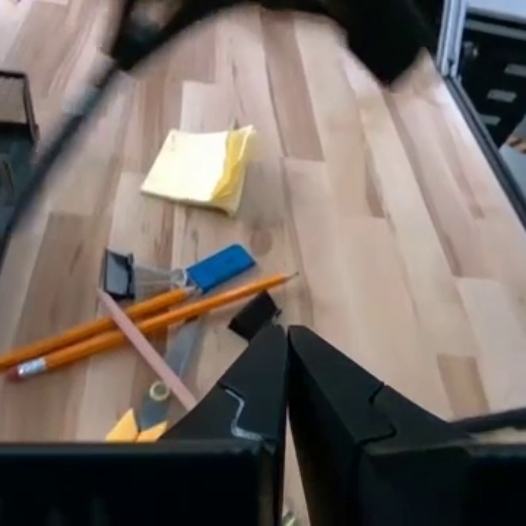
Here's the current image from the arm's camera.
Query: Going by the picture, should the small black clip near (117, 273) be shifted right or left to make it less off-centre?
Result: Right.
Query: From the camera's viewpoint, would 'go left of the blue eraser near (218, 269)' be a good hint for finding the small black clip near (117, 273)?
Result: Yes.
